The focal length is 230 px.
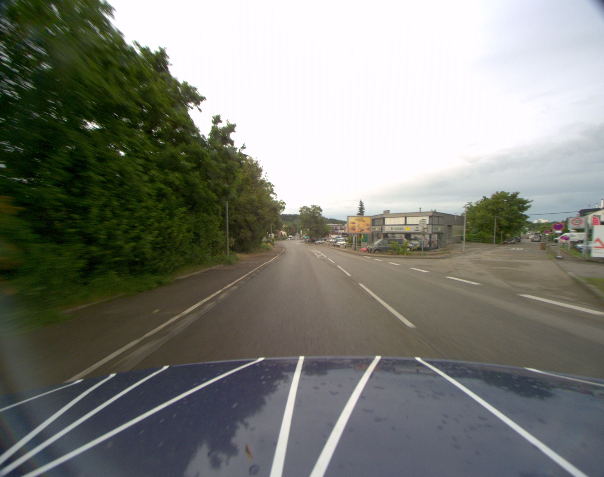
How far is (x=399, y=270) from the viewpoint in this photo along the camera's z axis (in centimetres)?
1112

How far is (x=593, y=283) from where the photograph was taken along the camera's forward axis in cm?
725

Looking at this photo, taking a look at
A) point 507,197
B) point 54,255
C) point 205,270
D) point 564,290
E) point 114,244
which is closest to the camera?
point 54,255

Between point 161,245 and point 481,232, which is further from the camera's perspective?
point 481,232

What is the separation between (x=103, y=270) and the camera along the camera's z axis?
5.87 metres

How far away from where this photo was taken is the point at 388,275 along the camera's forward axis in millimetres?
9658

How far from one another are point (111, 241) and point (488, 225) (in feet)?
219

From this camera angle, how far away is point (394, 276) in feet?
31.1

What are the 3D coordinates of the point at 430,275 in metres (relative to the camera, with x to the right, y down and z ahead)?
(5.49, 1.58, 9.62)

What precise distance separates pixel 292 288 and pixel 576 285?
9.23 metres

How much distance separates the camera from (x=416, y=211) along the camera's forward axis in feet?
122

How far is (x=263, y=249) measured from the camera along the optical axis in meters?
30.4

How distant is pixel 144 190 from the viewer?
23.6 feet

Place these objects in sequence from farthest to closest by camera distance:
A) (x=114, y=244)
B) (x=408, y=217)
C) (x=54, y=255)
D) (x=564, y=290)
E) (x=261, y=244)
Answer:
(x=408, y=217), (x=261, y=244), (x=564, y=290), (x=114, y=244), (x=54, y=255)

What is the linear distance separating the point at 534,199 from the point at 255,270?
6714 centimetres

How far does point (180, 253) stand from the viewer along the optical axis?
9192 millimetres

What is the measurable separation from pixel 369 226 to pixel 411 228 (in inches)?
315

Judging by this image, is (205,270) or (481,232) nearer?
(205,270)

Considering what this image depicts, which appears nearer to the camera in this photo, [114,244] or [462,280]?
[114,244]

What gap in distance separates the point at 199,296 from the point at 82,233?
302 cm

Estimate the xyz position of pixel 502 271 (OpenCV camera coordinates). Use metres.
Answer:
(9.52, 1.60, 10.66)

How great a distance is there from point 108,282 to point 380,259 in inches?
611

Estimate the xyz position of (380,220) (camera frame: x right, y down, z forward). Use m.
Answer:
(15.25, -3.40, 43.63)
